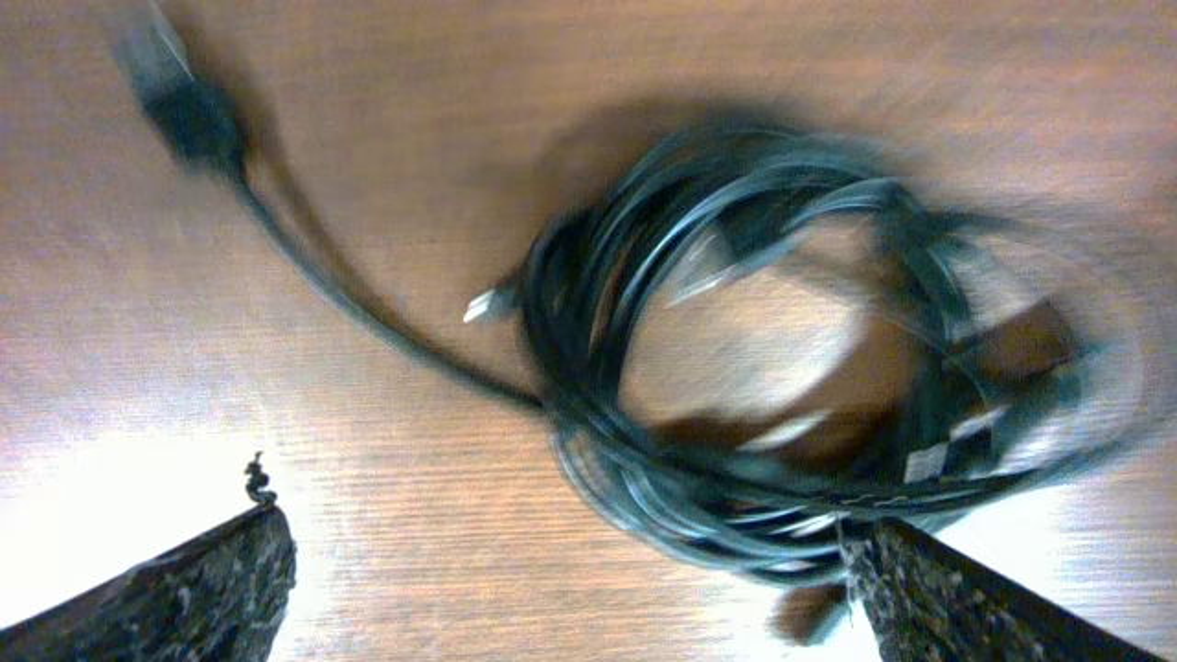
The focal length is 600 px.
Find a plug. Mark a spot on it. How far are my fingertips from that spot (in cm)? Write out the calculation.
Where the fingertips would meet: pixel (584, 543), depth ≈ 9.5 cm
Plug: pixel (190, 111), depth ≈ 11.9 cm
Forward = object depth − fingertip depth = 11.9 − 9.5 = 2.4 cm
Right of the fingertips ≈ -8.0 cm
Down from the fingertips ≈ -7.8 cm
Straight-line distance = √(forward² + right² + down²) = √(2.4² + (-8.0)² + (-7.8)²) = 11.4 cm
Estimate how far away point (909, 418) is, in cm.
13.5
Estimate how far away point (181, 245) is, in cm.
12.6
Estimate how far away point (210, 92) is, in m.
0.119
